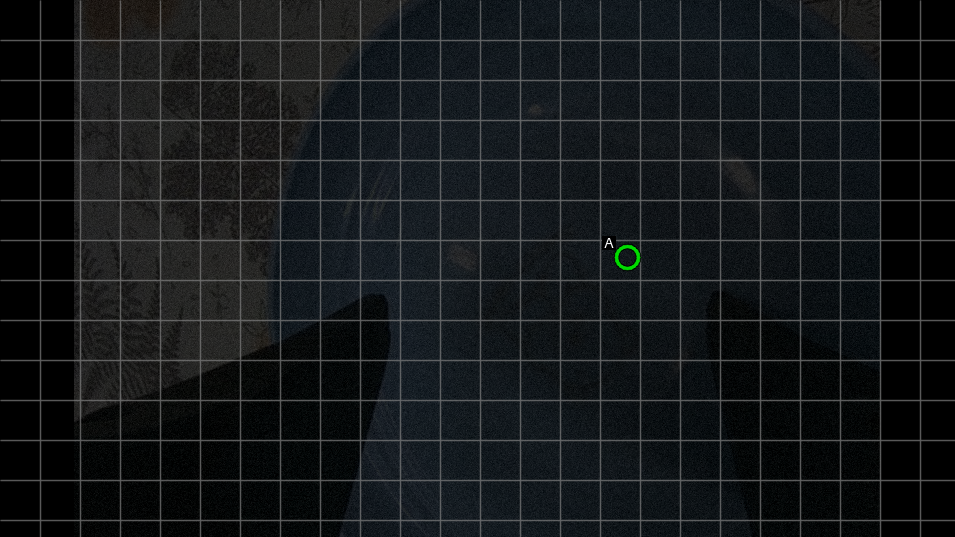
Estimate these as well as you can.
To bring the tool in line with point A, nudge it right.
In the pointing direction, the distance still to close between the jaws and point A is 0.020 m.
